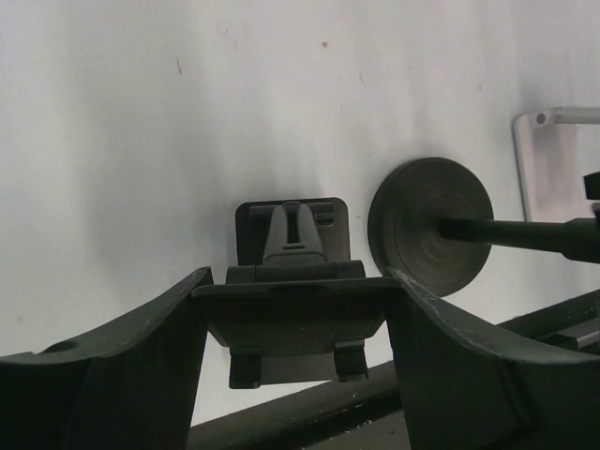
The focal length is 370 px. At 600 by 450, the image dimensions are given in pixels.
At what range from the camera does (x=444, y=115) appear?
300 mm

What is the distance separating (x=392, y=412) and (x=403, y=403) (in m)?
0.196

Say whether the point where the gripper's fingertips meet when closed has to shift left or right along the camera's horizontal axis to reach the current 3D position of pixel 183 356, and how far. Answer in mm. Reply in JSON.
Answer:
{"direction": "left", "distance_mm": 35}

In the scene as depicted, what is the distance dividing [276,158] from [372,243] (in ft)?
0.315

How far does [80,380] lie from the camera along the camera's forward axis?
0.208 ft

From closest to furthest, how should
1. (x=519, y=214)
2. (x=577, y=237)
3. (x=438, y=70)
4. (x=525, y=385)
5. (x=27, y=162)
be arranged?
(x=525, y=385), (x=577, y=237), (x=27, y=162), (x=438, y=70), (x=519, y=214)

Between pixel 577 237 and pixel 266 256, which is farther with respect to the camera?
pixel 577 237

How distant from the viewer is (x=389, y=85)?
28.3 centimetres

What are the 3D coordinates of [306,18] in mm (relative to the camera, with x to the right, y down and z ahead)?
(2, -150, 260)

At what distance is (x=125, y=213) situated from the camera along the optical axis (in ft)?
0.743

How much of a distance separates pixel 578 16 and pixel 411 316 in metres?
0.401

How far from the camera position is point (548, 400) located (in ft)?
0.166

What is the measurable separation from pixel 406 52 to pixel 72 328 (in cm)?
30.5

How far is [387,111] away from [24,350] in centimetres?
28.9

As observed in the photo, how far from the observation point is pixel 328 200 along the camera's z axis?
23.4 centimetres

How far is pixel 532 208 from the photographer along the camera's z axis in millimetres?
325

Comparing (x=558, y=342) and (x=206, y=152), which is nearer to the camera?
(x=206, y=152)

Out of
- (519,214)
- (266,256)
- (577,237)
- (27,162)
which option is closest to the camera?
(266,256)

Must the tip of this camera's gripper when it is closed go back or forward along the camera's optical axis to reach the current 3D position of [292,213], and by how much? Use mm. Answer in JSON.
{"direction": "forward", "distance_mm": 32}

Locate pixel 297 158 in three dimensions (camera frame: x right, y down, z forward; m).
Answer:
(-0.004, -0.049, 0.261)

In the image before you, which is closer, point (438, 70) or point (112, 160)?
point (112, 160)

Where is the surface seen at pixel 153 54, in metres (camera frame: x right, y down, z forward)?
(-0.094, -0.109, 0.228)

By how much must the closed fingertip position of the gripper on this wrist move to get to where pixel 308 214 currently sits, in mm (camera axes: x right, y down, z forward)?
(5, -24, 30)

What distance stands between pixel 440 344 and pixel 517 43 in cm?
34.5

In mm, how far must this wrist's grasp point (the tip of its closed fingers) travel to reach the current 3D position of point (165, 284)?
124

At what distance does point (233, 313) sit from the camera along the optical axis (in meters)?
0.117

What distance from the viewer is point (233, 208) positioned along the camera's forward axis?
0.813 ft
